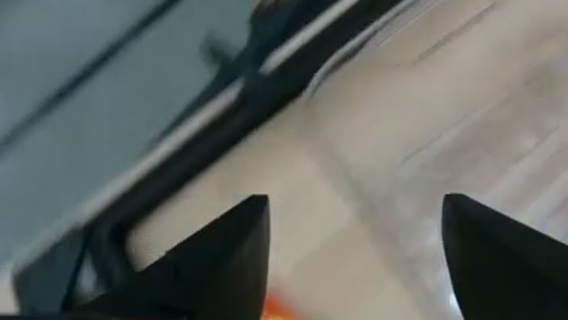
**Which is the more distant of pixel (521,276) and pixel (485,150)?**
Pixel (485,150).

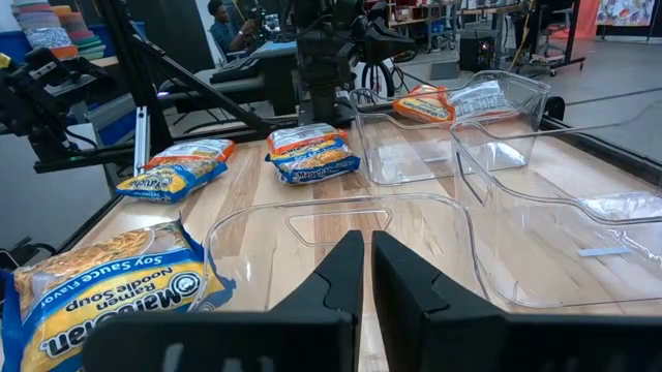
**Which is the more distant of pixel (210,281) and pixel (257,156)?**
Pixel (257,156).

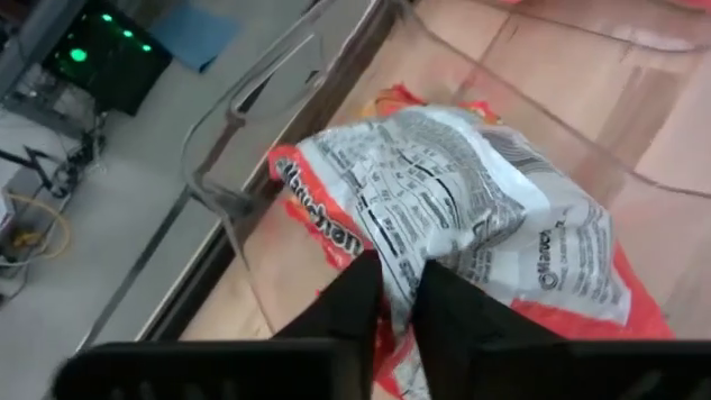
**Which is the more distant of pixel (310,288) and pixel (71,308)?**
Pixel (71,308).

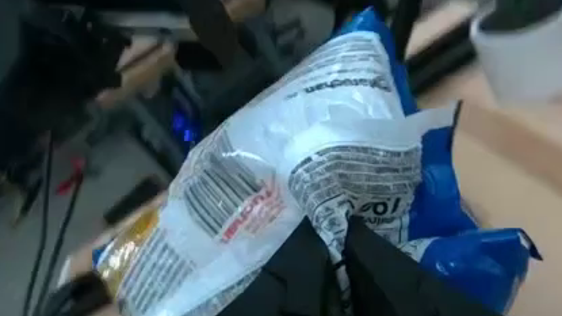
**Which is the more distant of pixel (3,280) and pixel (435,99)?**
Pixel (3,280).

